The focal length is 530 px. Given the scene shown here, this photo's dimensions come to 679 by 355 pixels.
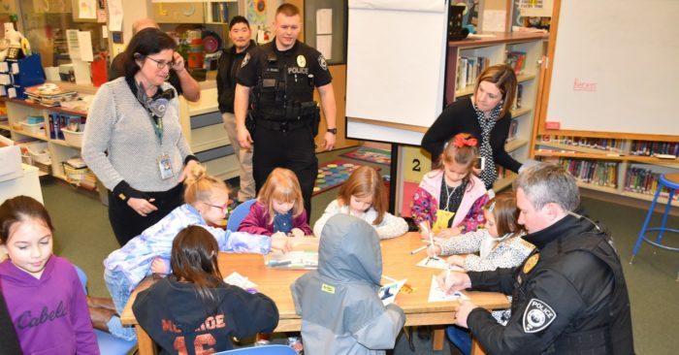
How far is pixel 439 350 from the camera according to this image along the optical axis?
10.3 feet

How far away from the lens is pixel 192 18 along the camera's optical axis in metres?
5.70

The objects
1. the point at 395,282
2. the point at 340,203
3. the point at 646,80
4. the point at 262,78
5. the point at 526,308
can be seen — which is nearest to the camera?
the point at 526,308

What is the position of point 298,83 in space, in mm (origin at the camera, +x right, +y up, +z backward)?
(-272, 618, -3525)

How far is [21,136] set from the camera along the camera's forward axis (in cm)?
611

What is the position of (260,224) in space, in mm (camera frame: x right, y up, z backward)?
(-434, -258, -2930)

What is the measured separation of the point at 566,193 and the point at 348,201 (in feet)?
4.03

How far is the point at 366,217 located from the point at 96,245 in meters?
2.64

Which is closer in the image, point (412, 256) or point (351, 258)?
point (351, 258)

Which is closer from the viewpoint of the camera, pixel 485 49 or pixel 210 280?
pixel 210 280

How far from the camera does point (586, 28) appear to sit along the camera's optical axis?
13.5 ft

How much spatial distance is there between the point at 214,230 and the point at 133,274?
1.39ft

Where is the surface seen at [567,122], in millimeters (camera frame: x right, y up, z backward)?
(1863, 447, -4352)

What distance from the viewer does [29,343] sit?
1941 millimetres

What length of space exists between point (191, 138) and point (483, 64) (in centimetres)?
286

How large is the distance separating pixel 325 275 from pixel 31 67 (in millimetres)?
5186

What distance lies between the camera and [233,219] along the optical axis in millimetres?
3061

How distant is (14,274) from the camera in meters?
1.92

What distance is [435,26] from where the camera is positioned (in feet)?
12.6

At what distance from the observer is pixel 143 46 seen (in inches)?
98.3

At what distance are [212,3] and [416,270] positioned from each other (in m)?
4.28

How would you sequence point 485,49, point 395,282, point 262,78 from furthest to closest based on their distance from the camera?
point 485,49 > point 262,78 > point 395,282

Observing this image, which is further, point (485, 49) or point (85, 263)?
point (485, 49)
